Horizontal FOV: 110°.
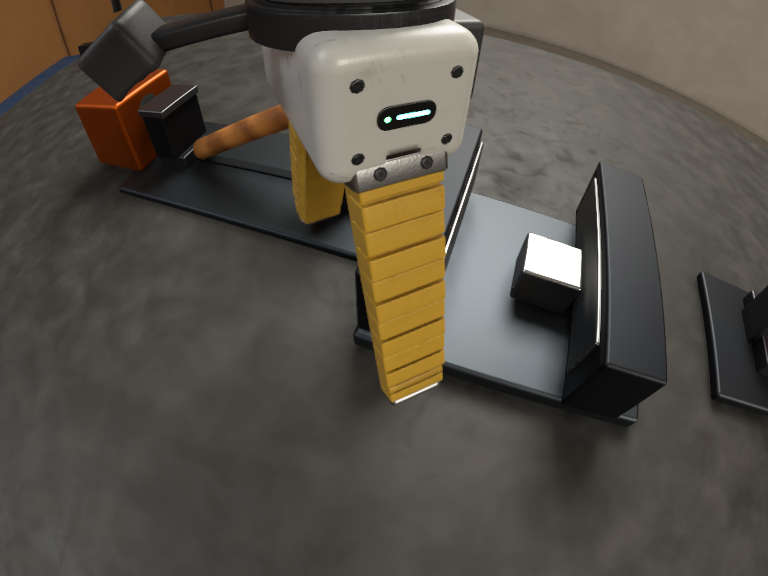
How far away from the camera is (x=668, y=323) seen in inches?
13.11

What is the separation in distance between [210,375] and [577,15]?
412.3cm

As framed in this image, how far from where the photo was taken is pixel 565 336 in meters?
0.303

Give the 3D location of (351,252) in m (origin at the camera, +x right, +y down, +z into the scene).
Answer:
(-0.029, -0.032, 0.359)

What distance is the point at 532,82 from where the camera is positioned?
0.622 meters

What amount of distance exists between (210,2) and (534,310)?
4.150 m

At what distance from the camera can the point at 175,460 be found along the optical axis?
9.83 inches

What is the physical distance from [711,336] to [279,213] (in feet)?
1.519

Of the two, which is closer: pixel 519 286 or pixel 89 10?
pixel 519 286

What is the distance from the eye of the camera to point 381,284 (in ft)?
0.481

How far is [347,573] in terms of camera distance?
214 millimetres

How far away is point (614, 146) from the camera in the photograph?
1.692ft

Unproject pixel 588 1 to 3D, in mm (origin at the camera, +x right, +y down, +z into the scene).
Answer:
(1875, -2627, 2664)

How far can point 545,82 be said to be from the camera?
629 mm

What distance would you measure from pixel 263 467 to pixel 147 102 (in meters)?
0.429

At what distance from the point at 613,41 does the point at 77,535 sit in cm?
440.0

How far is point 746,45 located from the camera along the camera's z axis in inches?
84.71

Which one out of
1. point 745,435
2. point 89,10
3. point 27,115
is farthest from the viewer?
point 89,10

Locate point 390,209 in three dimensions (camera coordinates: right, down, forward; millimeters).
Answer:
(2, -26, 129)

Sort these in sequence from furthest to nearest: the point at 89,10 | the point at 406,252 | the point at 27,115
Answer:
the point at 89,10 → the point at 27,115 → the point at 406,252

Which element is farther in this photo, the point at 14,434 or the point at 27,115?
the point at 27,115

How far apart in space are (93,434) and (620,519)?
421 millimetres

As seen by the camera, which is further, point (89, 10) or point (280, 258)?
point (89, 10)
